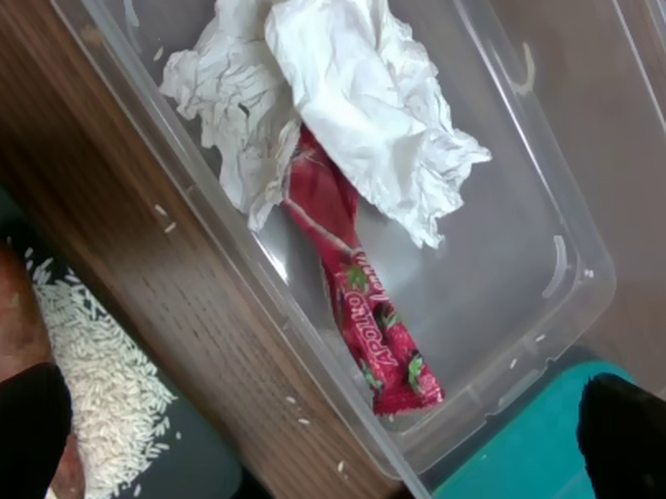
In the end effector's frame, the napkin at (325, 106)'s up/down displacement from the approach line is 1.0 cm up.
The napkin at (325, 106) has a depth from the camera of 22.8 cm.
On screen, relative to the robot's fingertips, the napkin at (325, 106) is higher.
